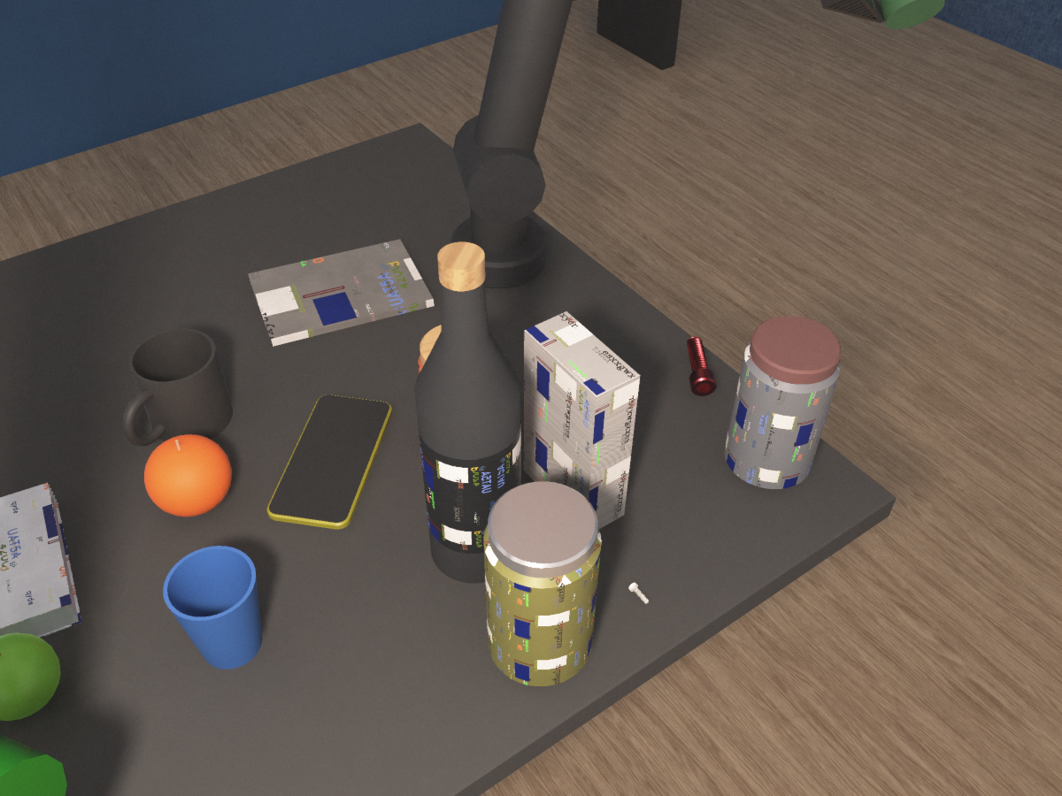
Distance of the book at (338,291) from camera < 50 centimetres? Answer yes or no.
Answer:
no
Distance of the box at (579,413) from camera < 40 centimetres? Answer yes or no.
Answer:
no
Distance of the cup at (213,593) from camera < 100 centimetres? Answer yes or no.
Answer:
yes
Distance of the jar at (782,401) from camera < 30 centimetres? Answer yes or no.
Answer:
no
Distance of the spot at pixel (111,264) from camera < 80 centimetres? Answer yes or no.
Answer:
no
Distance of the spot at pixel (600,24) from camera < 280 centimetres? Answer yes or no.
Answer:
no
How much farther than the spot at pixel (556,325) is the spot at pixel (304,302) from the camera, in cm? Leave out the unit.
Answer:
27.0
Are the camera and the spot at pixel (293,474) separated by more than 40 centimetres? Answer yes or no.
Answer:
yes
